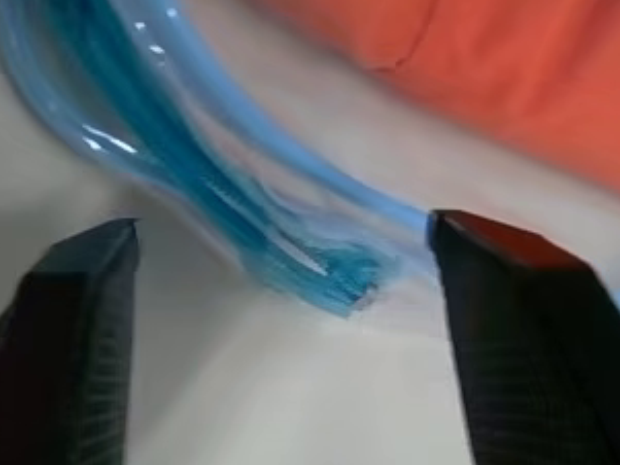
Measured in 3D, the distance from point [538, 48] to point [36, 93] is 97 millimetres.
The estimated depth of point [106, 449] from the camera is 78 millimetres.
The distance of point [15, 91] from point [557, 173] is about 126 millimetres.
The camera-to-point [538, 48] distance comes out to 160 millimetres.
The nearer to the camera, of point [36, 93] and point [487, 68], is point [36, 93].
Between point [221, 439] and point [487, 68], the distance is 83 millimetres.
